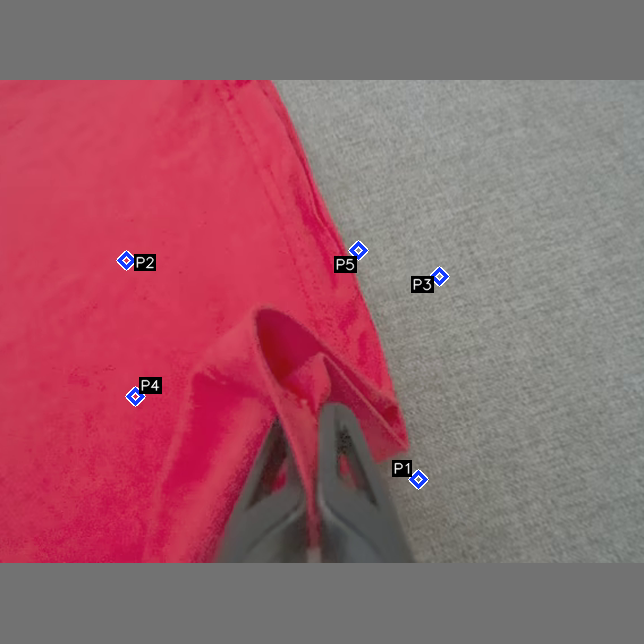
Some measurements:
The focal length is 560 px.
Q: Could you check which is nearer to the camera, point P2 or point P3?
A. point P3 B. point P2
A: A
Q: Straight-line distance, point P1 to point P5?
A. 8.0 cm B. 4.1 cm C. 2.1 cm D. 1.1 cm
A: A
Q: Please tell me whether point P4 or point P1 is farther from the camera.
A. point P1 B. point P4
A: B
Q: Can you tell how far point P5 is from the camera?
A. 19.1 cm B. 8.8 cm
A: A
